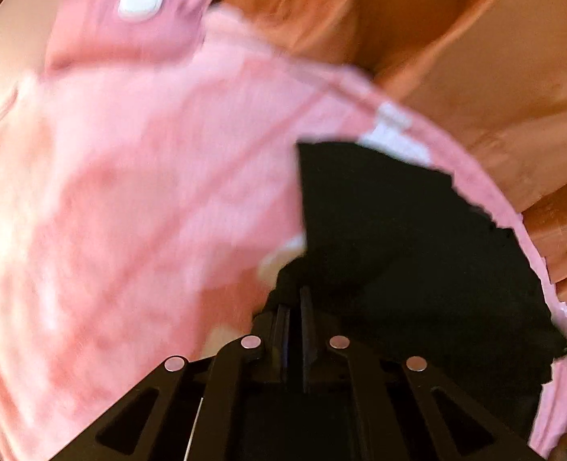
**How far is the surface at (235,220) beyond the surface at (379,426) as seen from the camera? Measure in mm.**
110 mm

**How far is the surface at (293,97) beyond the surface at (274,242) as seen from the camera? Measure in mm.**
73 mm

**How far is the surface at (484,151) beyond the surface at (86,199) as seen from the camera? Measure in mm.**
108 mm

